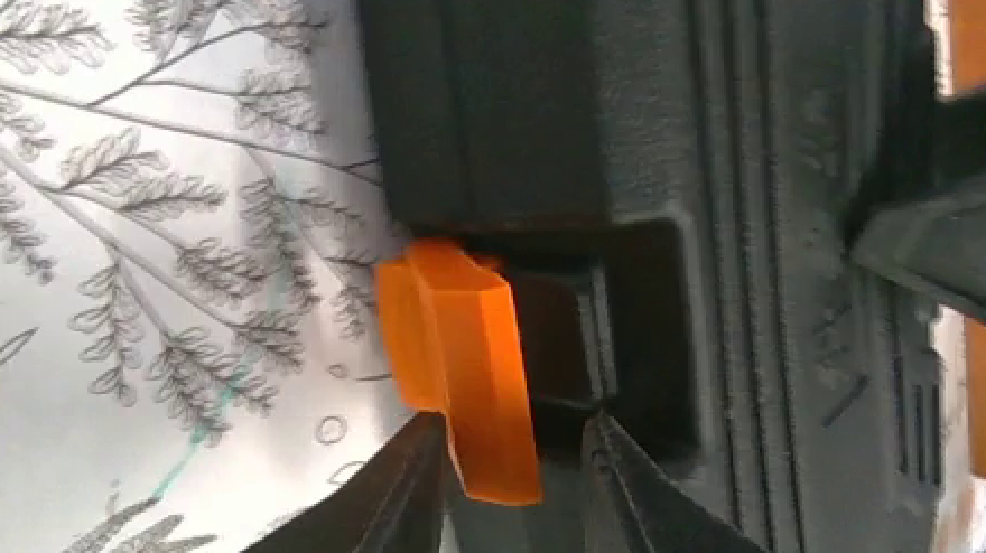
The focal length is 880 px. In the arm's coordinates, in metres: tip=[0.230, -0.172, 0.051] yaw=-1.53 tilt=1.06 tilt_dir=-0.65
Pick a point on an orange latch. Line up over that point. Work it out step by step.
Orange latch: pixel (449, 310)
Going straight down, the gripper lands at: (510, 428)
Gap right in the picture ≈ -0.009 m
Gap up in the picture ≈ 0.020 m
Picture right, in the arm's axes = (cos(yaw), sin(yaw)) = (cos(-1.53), sin(-1.53)) = (0.041, -0.999)
Picture up, in the arm's axes = (-sin(yaw), cos(yaw)) = (0.999, 0.041)
Move = gap right · picture right + gap up · picture up = -0.009 · (0.041, -0.999) + 0.020 · (0.999, 0.041) = (0.020, 0.010) m
Goal = tip + move = (0.230, -0.172) + (0.020, 0.010) = (0.250, -0.162) m
Distance to move = √(0.020² + 0.010²) = 0.022 m
Lined up already (within 0.02 m)? 0.022 ≥ 0.02, so no
